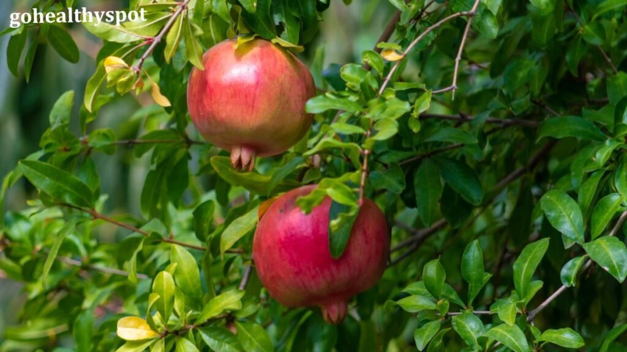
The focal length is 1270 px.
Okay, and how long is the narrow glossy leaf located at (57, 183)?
I'd put the narrow glossy leaf located at (57, 183) at 2.4 inches.
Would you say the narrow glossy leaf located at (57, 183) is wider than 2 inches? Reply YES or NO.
NO
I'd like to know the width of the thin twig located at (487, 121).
roughly 0.1 inches
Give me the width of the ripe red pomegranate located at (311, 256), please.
Around 3.2 inches, I'd say.
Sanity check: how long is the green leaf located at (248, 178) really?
It's about 2.3 inches long.
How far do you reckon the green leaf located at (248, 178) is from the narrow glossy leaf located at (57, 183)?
Approximately 6.4 inches.
